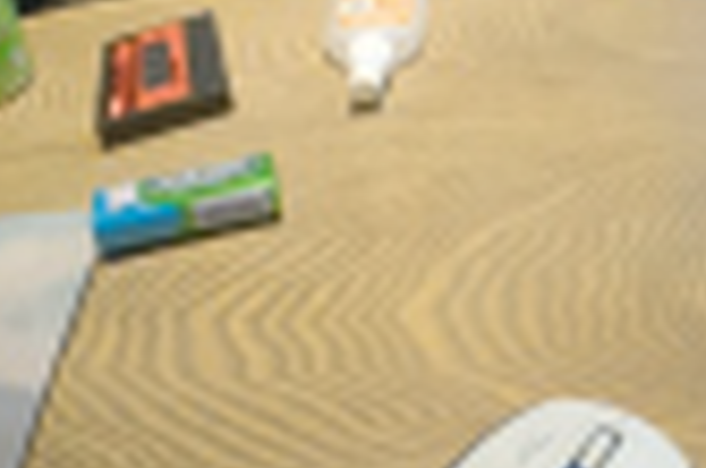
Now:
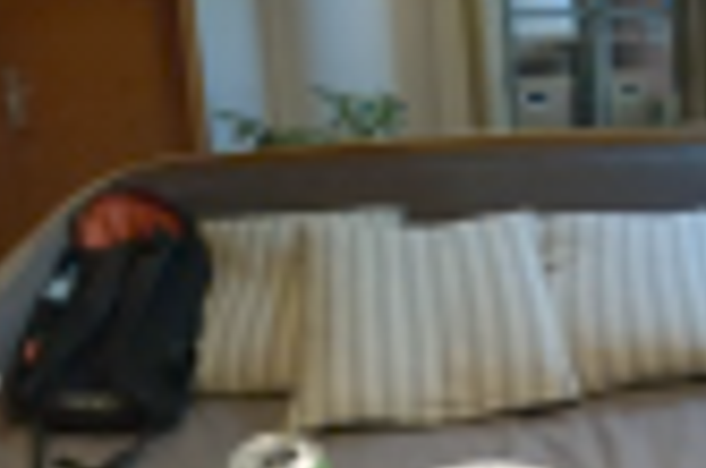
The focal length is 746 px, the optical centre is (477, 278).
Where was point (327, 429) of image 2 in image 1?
hidden
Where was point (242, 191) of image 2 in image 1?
out of view
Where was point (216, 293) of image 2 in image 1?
out of view
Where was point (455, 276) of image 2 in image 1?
out of view
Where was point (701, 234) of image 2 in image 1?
out of view
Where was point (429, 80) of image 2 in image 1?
out of view
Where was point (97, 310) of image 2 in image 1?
out of view
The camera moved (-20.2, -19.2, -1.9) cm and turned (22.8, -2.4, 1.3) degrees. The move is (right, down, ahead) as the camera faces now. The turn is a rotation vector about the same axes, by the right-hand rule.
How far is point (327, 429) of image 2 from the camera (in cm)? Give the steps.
Match in image 1: hidden, so can't triangulate
Estimated depth ≈ 111.5 cm
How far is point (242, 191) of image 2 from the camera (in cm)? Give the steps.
Match in image 1: out of view, so can't triangulate
Estimated depth ≈ 152.9 cm
